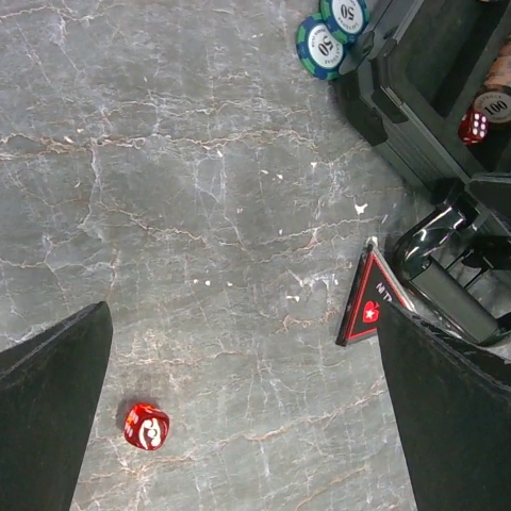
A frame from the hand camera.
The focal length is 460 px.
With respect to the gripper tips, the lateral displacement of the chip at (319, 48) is 4.6 centimeters to the right.
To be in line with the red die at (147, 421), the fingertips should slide 4.9 centimeters to the left.
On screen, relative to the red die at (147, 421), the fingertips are higher.
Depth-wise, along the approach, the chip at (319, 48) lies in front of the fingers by 19.8 centimeters.
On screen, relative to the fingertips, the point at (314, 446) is lower.
